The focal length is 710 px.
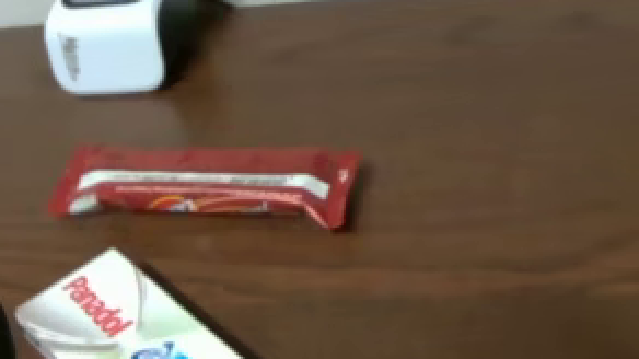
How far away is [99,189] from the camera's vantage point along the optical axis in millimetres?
400

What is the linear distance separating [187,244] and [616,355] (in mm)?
212

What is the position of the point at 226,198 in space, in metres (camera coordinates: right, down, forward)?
(-0.048, 0.009, 0.375)

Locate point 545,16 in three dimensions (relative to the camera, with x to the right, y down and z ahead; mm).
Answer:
(170, -122, 514)

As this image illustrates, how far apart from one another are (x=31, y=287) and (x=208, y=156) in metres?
0.110

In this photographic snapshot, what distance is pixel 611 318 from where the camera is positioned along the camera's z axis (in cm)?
29.4

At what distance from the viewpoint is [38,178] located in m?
0.454

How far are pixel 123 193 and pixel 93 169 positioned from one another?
0.107 feet

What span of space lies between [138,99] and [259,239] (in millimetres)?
194

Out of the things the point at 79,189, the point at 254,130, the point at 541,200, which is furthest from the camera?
the point at 254,130

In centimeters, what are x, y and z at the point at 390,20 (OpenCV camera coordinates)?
(5.7, -12.6, 54.9)

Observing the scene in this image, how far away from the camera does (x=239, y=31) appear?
0.580 meters

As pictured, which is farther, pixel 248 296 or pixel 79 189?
pixel 79 189

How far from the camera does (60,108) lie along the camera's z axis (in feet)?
1.711

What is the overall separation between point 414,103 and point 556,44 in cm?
11.6

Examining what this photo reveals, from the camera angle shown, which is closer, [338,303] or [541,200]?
[338,303]

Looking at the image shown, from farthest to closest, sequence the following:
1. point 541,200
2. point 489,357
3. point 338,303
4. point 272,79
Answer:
1. point 272,79
2. point 541,200
3. point 338,303
4. point 489,357

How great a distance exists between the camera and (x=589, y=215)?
34.3 centimetres

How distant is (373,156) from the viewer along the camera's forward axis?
0.412 m

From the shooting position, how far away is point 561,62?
1.507 ft

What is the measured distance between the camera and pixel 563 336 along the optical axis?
11.53 inches

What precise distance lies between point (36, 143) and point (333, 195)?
0.774 ft
